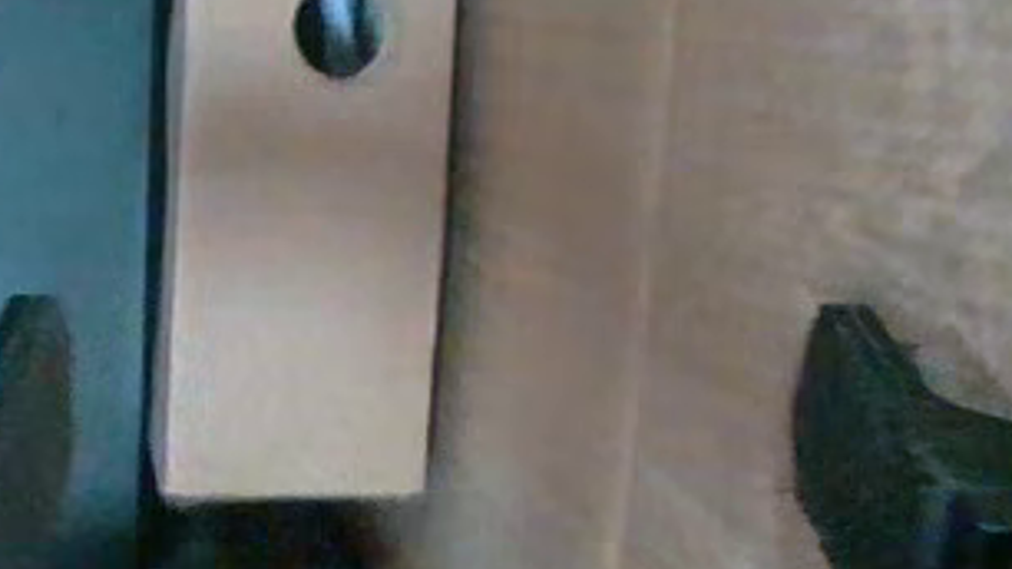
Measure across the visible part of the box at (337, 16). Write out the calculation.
Real size ~ 4.7 cm
Opposite edges: (177, 7), (451, 23)
Size in pixels = sqrt((451 - 177)**2 + (23 - 7)**2) = 274 px
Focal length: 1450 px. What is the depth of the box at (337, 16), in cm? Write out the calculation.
Distance from the camera = focal length * real size / size in pixels = 1450 * 4.7 / 274 = 24.9 cm
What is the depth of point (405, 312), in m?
0.258
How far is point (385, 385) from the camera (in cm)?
26.0
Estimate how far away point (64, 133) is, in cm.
28.2
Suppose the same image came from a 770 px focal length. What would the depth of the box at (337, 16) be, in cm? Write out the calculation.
Distance from the camera = focal length * real size / size in pixels = 770 * 4.7 / 274 = 13.2 cm
